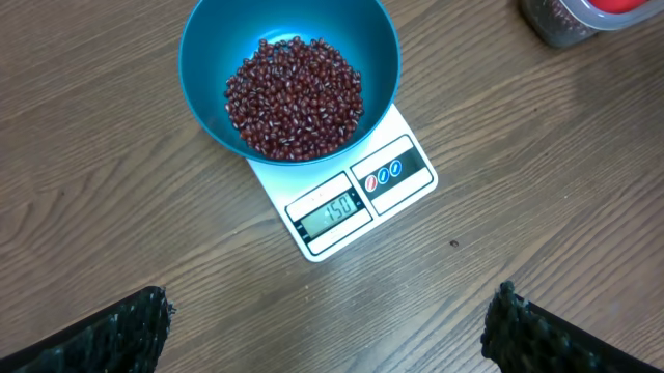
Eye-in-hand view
1. what's the forward distance to the white scale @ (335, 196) from the fingertips along the approach axis
Use inches. Just the number.
8.5
2. Check whether the end effector's approach axis comes within 1 inch of the white scale.
No
3. In the gripper's frame, what is the left/right and up/down move toward the blue bowl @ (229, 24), in inches? Just the number. Use signs: + is left and up.
(+3.5, +2.8)
4. What's the approach-axis offset to the blue bowl from the fingertips, in inches? Just the number.
9.9
